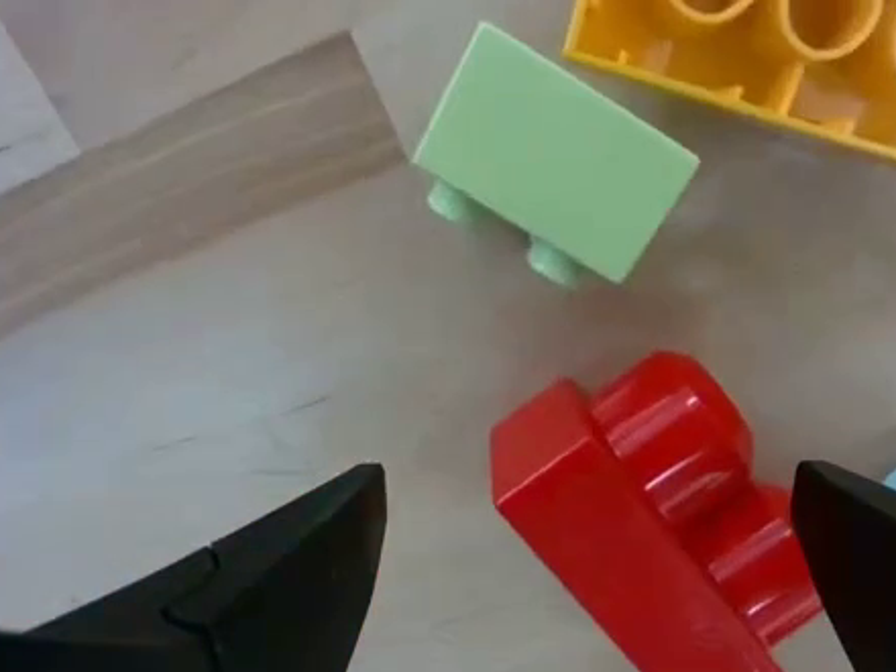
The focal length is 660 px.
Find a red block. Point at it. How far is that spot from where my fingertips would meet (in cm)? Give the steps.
Where the fingertips would meet: at (594, 487), depth: about 11.0 cm
Red block: at (660, 540), depth: about 10.2 cm
Forward = object depth - fingertip depth = 10.2 - 11.0 = -0.8 cm
Right of the fingertips: about 1.0 cm
Down from the fingertips: about 0.7 cm
Total distance = sqrt(forward^2 + right^2 + down^2) = sqrt((-0.8)^2 + 1.0^2 + 0.7^2) = 1.5 cm
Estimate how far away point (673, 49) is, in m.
0.09
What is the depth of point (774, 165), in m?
0.11
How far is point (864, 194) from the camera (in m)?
0.11
